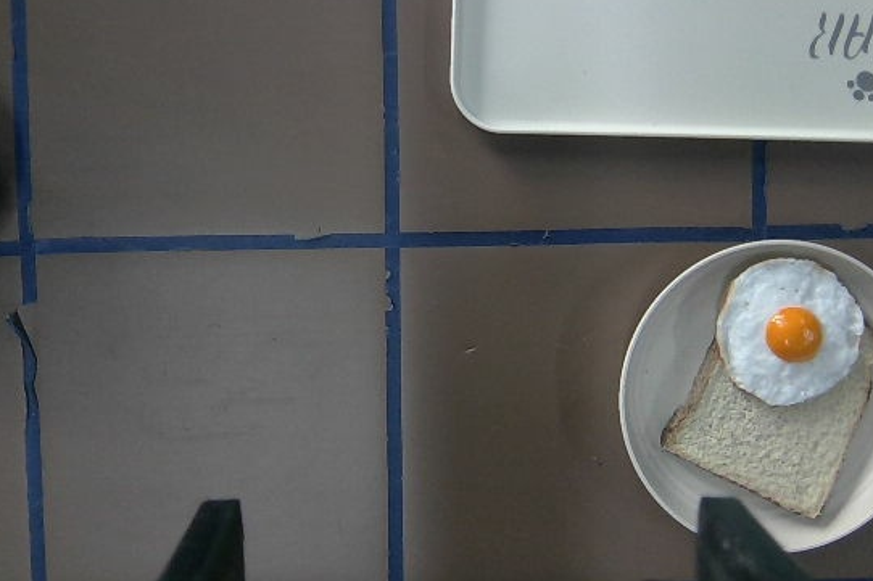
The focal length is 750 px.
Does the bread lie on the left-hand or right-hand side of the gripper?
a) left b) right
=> b
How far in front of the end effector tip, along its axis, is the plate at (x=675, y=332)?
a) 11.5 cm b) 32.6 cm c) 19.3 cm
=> b
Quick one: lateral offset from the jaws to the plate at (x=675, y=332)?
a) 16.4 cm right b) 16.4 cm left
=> a
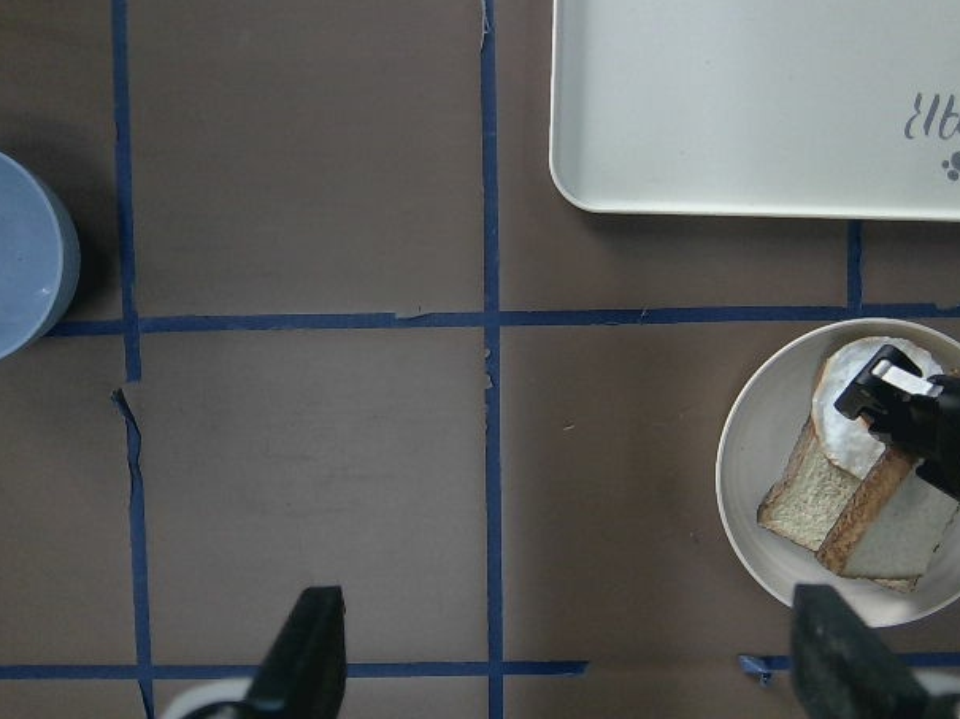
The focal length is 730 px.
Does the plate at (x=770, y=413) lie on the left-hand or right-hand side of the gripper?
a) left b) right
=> b
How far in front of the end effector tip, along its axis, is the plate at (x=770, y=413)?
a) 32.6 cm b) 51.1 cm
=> a
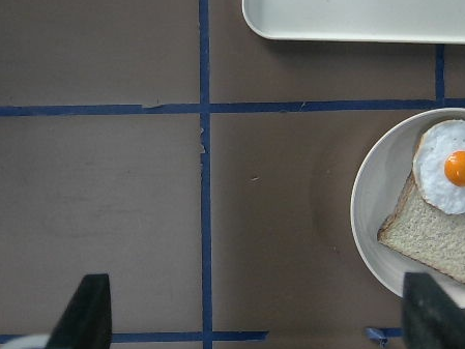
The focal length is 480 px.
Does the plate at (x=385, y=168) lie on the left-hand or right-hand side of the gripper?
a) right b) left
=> a
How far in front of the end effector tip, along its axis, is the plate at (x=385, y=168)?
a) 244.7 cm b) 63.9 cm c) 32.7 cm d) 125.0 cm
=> c
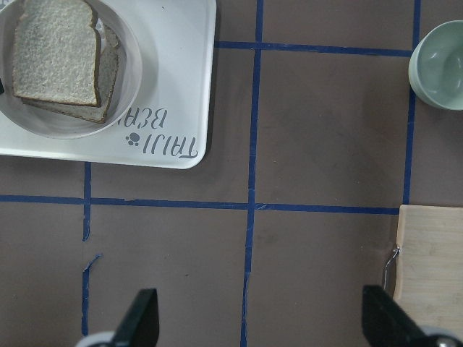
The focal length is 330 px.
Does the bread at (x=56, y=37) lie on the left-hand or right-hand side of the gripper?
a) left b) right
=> a
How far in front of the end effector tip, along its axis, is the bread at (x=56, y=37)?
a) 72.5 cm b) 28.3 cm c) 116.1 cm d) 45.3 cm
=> b
